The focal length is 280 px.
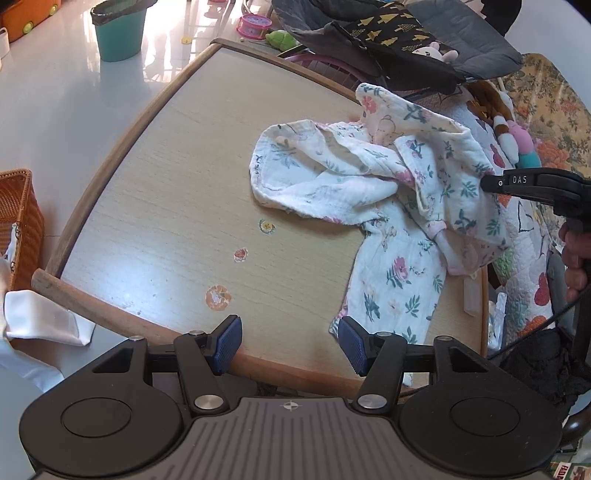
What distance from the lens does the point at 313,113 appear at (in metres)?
0.32

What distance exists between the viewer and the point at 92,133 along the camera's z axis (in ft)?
2.11

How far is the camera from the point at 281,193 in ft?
0.81

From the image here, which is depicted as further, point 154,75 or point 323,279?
point 154,75

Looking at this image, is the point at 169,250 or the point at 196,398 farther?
the point at 169,250

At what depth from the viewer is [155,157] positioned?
8.87 inches

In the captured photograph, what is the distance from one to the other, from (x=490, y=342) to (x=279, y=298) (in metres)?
0.63

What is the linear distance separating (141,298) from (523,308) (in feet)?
3.04

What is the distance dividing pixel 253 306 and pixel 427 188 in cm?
21.3

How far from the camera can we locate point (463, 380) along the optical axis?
0.06 m

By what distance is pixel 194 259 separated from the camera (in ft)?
0.69

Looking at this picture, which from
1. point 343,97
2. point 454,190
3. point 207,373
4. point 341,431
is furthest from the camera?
point 343,97

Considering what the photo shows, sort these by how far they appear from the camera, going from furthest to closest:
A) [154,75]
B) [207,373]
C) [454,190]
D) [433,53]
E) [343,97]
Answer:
[154,75]
[433,53]
[343,97]
[454,190]
[207,373]

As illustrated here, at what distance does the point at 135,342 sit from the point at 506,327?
0.94 metres

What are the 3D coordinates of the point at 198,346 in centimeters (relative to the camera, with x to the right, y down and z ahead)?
(-3.5, 3.4, 9.2)

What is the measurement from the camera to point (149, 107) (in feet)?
0.77

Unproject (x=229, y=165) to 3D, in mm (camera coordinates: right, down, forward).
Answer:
(-63, -85, 250)

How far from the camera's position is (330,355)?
0.22 m

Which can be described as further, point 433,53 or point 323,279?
point 433,53

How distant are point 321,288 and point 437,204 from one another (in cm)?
16.5

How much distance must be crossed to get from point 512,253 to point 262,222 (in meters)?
0.82

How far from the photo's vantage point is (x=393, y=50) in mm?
525

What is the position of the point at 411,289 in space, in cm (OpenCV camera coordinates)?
(12.3, 3.8, 27.2)
